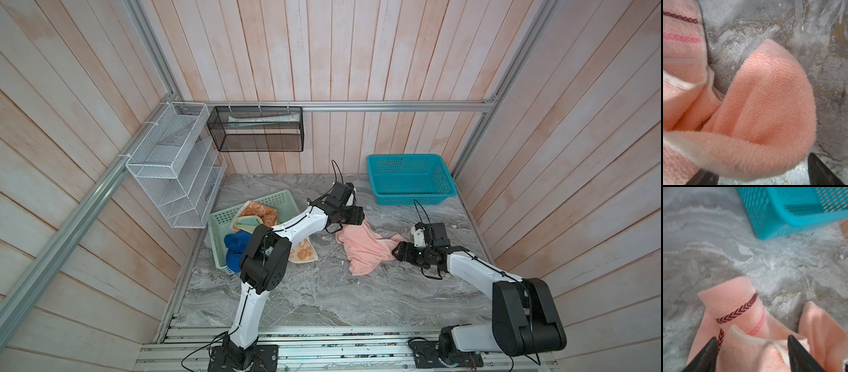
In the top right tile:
Query: How much left-right adjustment before the fingers are lined up with the pink towel at (758, 102) (centimetres)? Format: JSON Positive means left.
Result: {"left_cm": 0.4}
Query: Where does the pink towel at (758, 102) lie vertically with respect to the gripper's line of approach, according to the wrist camera (centimetres)? Format: JSON Positive means up.
Result: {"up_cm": 3.9}
Query: Is the pink towel at (758, 102) beyond where the jaws end up after a 4 centimeters advance along their pointing direction? Format: JSON
Result: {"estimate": false}
